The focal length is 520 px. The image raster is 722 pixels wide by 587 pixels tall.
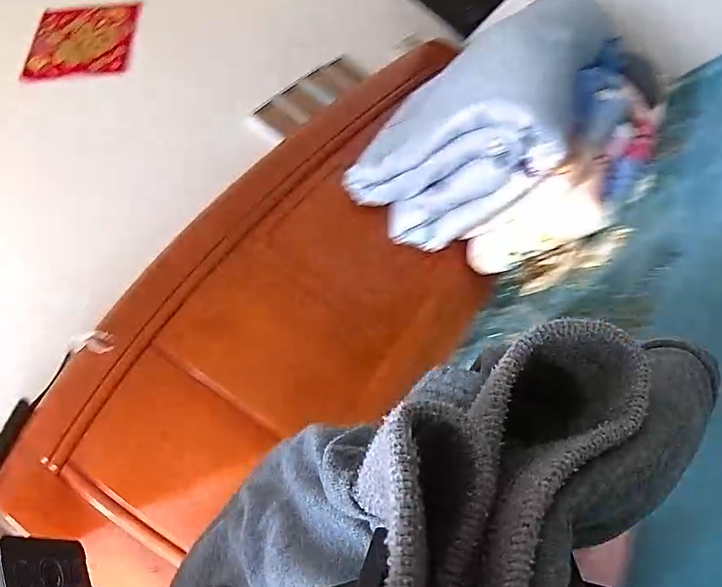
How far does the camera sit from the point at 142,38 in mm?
1310

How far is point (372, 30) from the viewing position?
1.642m

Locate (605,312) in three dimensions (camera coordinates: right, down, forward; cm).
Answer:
(34.5, 1.8, 68.4)

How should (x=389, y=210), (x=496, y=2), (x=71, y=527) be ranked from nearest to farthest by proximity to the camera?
(x=71, y=527) → (x=389, y=210) → (x=496, y=2)

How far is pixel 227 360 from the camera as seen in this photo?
91.1cm

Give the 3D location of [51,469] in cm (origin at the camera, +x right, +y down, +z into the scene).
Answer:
(-55.3, 26.0, 75.1)

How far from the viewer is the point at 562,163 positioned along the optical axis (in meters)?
0.832

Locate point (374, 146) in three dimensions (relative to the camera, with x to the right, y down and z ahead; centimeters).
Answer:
(2.0, -31.3, 107.3)

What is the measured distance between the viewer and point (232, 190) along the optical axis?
110.1 centimetres

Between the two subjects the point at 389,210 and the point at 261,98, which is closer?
the point at 389,210

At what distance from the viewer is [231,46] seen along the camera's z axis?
140.5cm

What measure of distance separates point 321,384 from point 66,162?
0.873 metres

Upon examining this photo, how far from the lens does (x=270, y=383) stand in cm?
91.8

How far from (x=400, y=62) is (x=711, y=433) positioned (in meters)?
1.399

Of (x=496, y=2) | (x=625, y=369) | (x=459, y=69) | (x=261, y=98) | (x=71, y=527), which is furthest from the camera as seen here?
(x=496, y=2)

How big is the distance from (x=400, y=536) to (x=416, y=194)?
975 mm

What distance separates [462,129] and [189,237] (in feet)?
1.831

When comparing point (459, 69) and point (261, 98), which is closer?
point (459, 69)

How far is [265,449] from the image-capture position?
869mm

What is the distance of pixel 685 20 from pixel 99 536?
1.952 meters

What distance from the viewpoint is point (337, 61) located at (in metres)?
1.519

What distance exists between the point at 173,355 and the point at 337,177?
535 millimetres

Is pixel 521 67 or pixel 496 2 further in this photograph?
pixel 496 2
